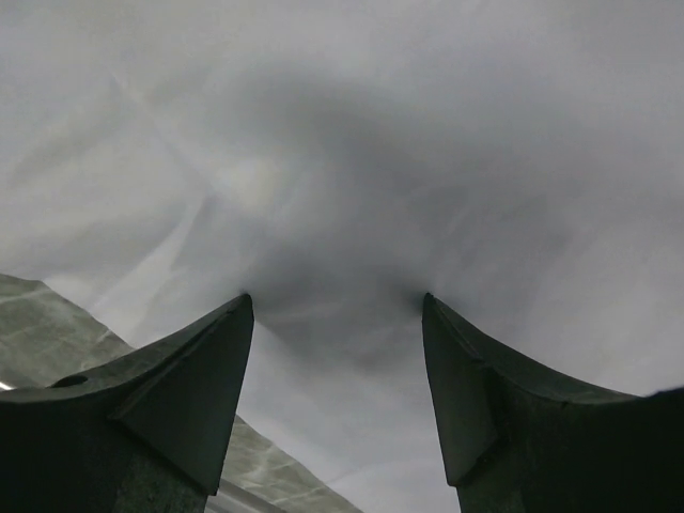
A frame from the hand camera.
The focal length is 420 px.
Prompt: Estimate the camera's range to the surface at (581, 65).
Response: Approx. 10.8 cm

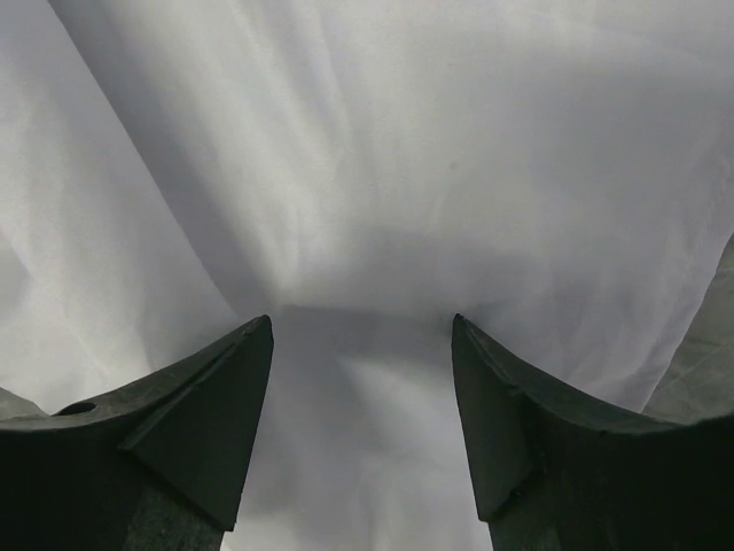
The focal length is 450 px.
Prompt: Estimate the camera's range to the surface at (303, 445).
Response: Approx. 19.5 cm

